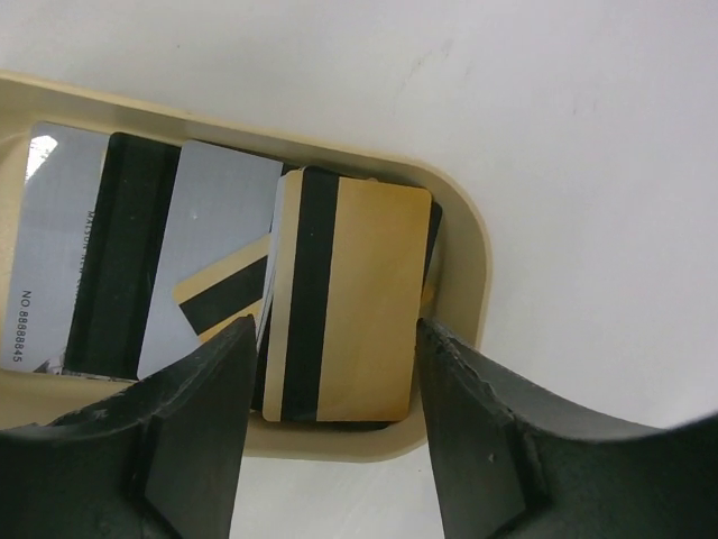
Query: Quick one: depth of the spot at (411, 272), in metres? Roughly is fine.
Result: ~0.17 m
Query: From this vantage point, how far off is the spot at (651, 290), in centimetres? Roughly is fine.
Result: ~24 cm
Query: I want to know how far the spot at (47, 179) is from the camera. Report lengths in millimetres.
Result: ~158 mm
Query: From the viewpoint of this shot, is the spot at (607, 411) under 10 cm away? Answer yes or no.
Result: no
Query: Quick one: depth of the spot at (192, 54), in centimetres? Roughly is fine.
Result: ~18 cm
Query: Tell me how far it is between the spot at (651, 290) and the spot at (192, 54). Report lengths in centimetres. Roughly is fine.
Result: ~24 cm
